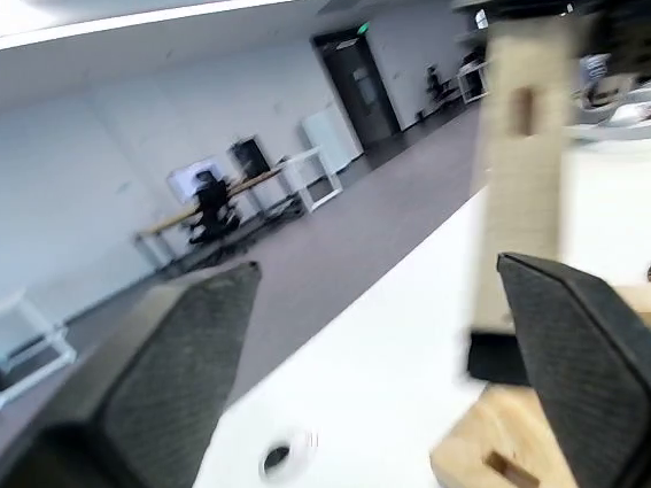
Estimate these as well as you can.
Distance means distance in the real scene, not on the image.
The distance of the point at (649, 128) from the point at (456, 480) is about 70.4 cm.
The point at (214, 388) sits 7.5 cm from the camera.
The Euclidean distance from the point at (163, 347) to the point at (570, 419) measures 7.6 cm.
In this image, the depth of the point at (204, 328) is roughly 7.3 cm.
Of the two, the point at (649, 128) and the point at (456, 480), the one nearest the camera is the point at (456, 480).
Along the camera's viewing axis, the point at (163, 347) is 6.1 cm out.
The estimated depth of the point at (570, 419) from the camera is 6.2 cm.
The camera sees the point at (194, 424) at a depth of 6.8 cm.
